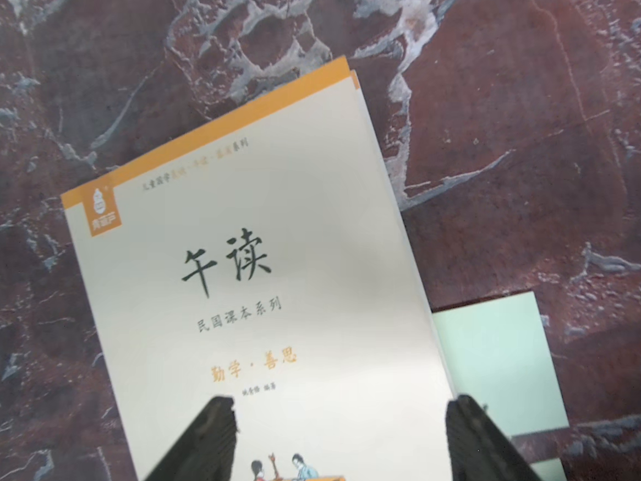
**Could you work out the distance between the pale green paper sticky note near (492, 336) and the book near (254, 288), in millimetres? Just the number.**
105

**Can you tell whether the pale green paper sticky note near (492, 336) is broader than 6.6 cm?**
nope

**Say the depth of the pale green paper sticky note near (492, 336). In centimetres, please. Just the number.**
15.4

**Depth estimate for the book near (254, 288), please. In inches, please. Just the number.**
6.7

